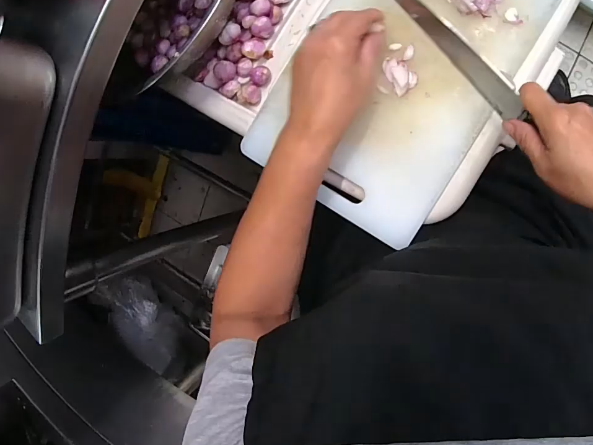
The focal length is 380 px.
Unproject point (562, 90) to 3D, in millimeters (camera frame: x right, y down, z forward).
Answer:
(670, -367, 775)

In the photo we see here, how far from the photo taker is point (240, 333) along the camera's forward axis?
1.082 feet

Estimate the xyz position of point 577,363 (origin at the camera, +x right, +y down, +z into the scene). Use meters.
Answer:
(0.140, 0.074, 0.146)

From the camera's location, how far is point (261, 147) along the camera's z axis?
39.9cm

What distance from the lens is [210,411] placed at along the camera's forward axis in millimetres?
242

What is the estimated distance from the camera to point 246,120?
0.413 metres

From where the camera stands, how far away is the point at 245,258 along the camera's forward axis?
0.338m

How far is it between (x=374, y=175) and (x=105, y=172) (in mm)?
1082

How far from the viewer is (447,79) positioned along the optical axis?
1.099 ft

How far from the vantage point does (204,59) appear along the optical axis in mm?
423

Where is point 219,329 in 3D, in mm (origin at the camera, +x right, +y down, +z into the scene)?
(-74, 96, 338)

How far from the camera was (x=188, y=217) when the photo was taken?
1278 millimetres

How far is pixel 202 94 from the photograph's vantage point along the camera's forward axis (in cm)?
44.1
